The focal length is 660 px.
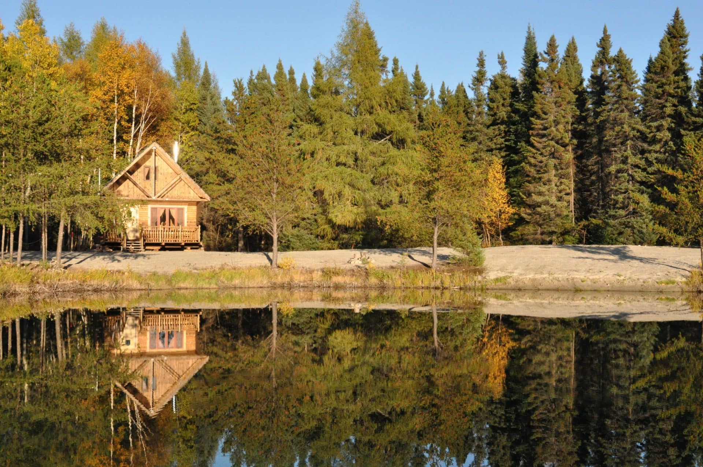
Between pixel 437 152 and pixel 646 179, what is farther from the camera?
pixel 646 179

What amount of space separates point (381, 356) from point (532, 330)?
19.7 ft

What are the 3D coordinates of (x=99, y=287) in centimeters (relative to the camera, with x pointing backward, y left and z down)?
(-2989, 1135, 244)

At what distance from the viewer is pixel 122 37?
2025 inches

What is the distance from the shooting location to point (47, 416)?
11.6 m

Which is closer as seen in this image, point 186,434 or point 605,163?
point 186,434

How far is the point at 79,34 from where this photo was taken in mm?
69562

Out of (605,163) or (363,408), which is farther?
(605,163)

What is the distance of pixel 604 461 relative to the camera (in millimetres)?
9594

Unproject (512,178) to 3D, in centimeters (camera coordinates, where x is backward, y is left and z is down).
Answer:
(-5566, -1350, -457)

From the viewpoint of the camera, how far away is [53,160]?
30562 millimetres

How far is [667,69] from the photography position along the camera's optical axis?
156 feet

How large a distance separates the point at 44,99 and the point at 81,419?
22.0 metres

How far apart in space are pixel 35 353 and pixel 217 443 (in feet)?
29.1

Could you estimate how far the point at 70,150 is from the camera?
31094 millimetres

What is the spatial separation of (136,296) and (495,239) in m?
34.8

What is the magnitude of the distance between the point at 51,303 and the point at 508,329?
17.6 m

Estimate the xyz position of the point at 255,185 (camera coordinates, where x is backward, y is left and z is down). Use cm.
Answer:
(-3425, 493, -245)

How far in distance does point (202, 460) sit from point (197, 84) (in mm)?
65138

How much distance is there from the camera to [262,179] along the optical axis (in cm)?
3444

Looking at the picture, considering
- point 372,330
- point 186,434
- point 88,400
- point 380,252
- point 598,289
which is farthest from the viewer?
point 380,252

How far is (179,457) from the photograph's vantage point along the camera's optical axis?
9.80 m

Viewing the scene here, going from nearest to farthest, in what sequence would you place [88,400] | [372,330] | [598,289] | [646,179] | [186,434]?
[186,434]
[88,400]
[372,330]
[598,289]
[646,179]
